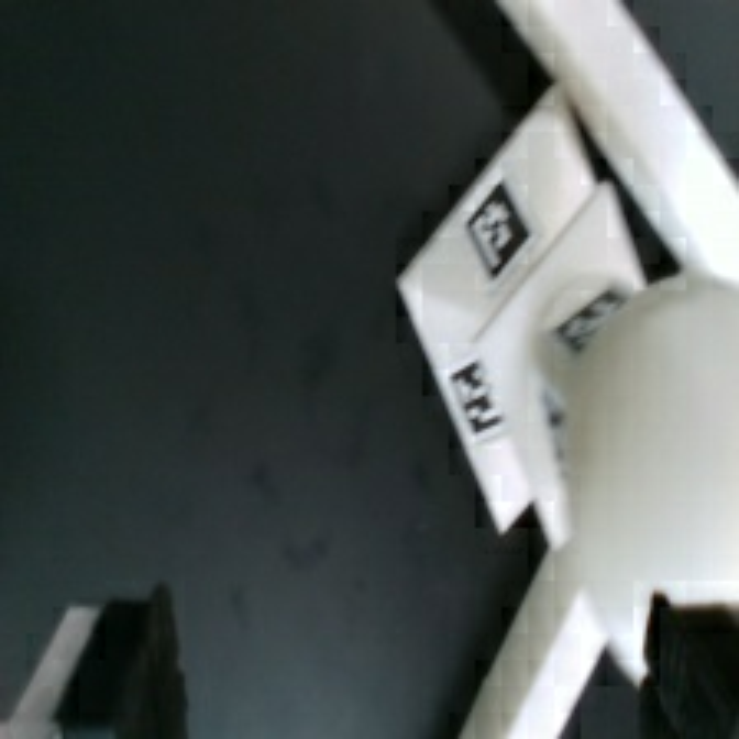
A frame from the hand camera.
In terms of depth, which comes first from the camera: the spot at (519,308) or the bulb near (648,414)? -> the bulb near (648,414)
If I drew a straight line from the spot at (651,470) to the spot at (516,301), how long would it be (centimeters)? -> 6.7 cm
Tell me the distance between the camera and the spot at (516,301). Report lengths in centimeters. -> 18.3 cm
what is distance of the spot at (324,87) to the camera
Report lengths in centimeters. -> 23.2 cm
